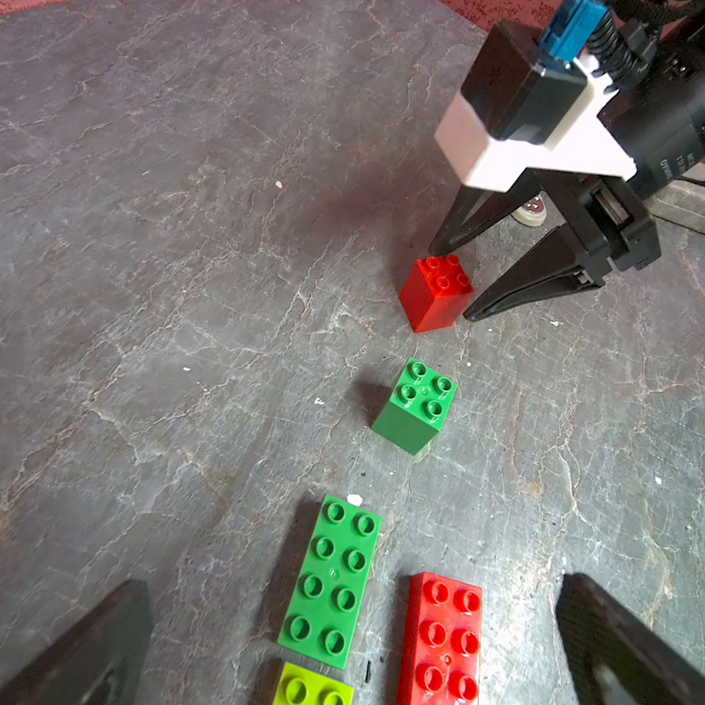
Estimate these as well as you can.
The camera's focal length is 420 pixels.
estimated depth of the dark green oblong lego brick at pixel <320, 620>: 19 centimetres
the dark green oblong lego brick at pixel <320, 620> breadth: 3 centimetres
